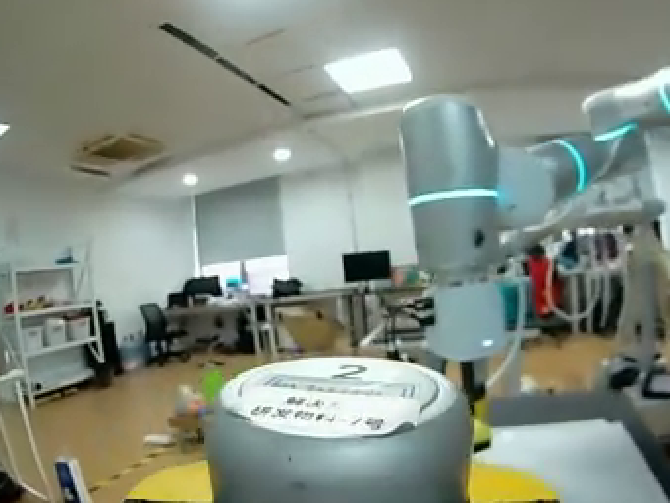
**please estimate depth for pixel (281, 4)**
2.221 meters from the camera.

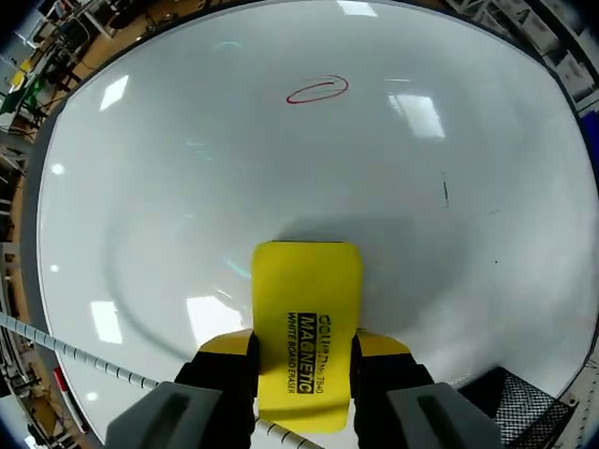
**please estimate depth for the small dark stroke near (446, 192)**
0.123 meters from the camera.

